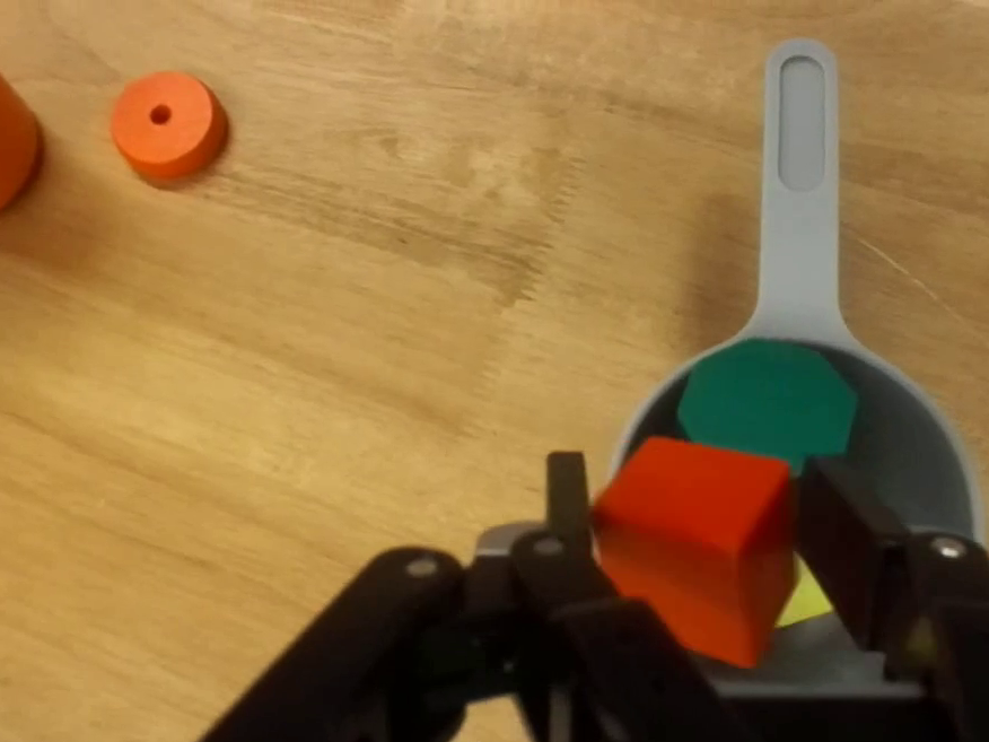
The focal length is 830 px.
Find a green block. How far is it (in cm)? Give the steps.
Location: (768, 402)
Edge pixels: (689, 375), (851, 427)
Apparent size = √((851 - 689)² + (427 - 375)²) = 170 px
Physical size ≈ 3.7 cm
Depth = focal length · physical size / apparent size = 830 · 3.7 / 170 = 18.1 cm
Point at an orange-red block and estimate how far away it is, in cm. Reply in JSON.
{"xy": [692, 517], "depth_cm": 15.6}
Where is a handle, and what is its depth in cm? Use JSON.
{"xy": [797, 303], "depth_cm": 20.1}
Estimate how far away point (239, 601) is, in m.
0.25
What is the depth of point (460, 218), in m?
0.28
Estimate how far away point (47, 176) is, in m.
0.29
